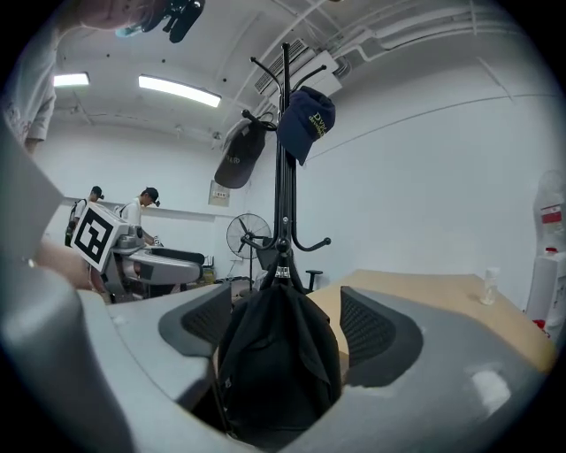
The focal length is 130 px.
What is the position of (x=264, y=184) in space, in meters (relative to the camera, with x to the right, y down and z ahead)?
(-0.339, -0.722, 2.534)

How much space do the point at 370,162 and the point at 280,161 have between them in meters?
1.226

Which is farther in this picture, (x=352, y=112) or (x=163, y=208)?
(x=163, y=208)

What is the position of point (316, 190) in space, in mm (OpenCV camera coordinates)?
(420, -384, 1609)

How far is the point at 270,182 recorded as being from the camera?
2.388 m

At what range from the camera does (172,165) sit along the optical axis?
2176mm

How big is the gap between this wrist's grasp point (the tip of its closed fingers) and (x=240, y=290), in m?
2.610

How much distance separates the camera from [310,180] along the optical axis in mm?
1693

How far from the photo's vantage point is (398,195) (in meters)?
0.897

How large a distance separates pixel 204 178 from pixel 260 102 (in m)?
1.869

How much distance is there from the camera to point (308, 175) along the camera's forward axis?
173.1 centimetres

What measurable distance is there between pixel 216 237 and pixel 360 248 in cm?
264.5

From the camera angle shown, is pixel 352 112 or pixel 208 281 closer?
pixel 352 112

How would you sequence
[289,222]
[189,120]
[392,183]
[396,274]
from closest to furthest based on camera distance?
1. [289,222]
2. [396,274]
3. [392,183]
4. [189,120]

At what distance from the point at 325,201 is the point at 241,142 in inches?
48.45

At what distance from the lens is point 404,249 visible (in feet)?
2.730

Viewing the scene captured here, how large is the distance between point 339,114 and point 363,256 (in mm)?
1681

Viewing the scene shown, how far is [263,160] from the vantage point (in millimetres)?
2683

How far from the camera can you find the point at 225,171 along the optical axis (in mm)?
426

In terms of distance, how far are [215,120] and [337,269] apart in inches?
120.15

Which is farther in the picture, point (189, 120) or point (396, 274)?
point (189, 120)

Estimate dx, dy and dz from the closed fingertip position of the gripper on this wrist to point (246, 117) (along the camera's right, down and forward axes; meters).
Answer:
(-0.085, -0.321, 0.180)

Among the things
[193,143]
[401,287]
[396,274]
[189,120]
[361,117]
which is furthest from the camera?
[193,143]

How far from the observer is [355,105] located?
3.792 ft

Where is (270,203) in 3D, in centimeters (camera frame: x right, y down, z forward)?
(-21.4, -32.7, 233.1)

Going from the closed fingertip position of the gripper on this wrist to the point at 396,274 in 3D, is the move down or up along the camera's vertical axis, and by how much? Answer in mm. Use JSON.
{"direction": "down", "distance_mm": 360}

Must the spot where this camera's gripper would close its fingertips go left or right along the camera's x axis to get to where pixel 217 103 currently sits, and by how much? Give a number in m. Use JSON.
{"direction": "left", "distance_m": 0.861}
